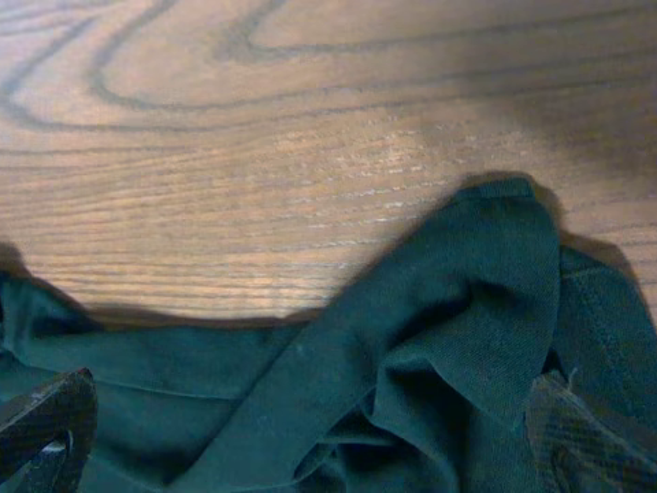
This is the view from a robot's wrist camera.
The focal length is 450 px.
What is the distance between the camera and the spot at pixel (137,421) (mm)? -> ~252 millimetres.
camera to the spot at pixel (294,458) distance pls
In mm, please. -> ~200 millimetres.
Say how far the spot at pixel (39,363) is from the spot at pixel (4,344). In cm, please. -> ~4.3 centimetres.
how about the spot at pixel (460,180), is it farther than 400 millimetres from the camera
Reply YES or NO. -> NO.
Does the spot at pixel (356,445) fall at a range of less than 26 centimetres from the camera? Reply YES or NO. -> YES.
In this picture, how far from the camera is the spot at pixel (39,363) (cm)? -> ~27.1 centimetres.
